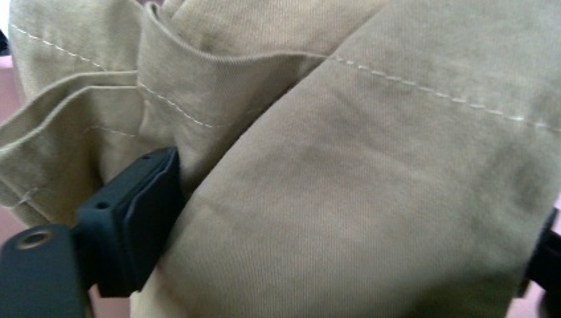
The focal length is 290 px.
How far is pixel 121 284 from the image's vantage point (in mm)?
66
